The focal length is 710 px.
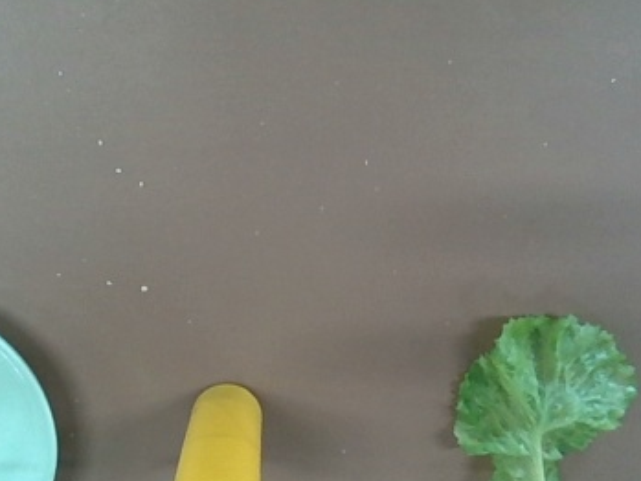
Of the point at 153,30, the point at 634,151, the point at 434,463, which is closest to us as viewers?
the point at 153,30

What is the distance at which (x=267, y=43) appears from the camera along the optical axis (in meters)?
0.431

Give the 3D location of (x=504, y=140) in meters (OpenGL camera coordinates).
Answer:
(0.114, 0.062, -0.449)

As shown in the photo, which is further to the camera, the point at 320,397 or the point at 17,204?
the point at 320,397

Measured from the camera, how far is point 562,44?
17.31 inches

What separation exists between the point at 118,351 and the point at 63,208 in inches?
3.92

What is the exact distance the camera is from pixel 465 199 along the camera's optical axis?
456 millimetres

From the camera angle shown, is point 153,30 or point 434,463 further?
point 434,463

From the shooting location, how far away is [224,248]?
1.490 feet

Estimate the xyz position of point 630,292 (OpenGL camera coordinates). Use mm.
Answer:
(206, -35, -473)

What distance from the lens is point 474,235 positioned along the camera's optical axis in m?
0.460

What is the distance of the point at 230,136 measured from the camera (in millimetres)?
441

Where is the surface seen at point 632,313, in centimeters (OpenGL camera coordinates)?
(20.9, -4.9, -47.5)

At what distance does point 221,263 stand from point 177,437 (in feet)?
0.418

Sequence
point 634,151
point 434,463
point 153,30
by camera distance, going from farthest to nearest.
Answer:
1. point 434,463
2. point 634,151
3. point 153,30

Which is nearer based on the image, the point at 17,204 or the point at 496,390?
the point at 17,204

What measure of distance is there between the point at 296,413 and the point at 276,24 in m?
0.251

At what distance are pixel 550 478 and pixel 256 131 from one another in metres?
0.305

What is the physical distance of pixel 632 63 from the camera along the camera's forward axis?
44.4 centimetres

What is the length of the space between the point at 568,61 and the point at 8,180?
13.85 inches

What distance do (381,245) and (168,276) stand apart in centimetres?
13.8

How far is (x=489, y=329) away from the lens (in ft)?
1.554

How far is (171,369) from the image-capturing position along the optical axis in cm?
46.8
